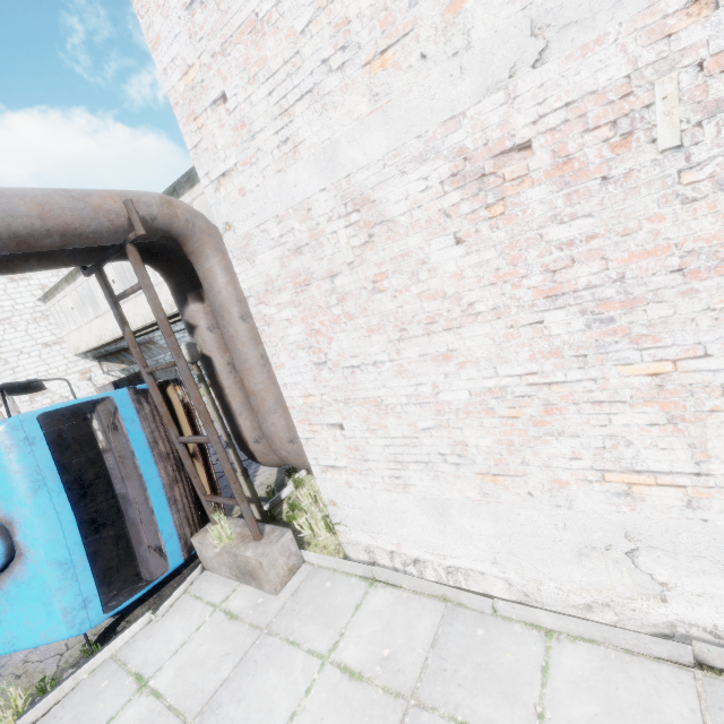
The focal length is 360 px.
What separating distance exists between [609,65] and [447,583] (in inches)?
186

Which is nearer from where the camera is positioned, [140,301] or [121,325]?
[121,325]

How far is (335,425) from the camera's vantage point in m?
4.21

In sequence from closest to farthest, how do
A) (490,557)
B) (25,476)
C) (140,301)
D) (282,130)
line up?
(282,130) → (490,557) → (25,476) → (140,301)

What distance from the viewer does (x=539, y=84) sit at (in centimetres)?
221

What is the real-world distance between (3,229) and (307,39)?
3103 mm

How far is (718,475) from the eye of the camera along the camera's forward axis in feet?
7.95

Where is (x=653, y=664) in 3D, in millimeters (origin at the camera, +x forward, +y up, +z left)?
(2875, -2403, -2313)

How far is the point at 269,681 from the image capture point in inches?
147

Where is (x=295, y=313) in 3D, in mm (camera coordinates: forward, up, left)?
(3924, 521, 717)

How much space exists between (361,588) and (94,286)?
22.2 m

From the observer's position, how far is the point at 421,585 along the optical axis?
13.4 ft

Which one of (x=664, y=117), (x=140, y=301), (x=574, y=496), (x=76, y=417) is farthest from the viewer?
(x=140, y=301)

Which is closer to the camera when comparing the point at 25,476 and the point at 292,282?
the point at 292,282

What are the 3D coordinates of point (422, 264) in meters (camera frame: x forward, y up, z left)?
(2.99, 0.81, -0.50)

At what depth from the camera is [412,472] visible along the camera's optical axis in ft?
12.6

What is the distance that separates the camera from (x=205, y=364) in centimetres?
575

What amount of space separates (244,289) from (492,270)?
278 cm

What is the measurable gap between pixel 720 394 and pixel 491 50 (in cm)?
259

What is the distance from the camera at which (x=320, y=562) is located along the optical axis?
5043 millimetres

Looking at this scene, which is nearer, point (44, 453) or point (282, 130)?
point (282, 130)

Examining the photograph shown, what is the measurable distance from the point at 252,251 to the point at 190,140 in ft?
4.32

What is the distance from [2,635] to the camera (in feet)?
14.4
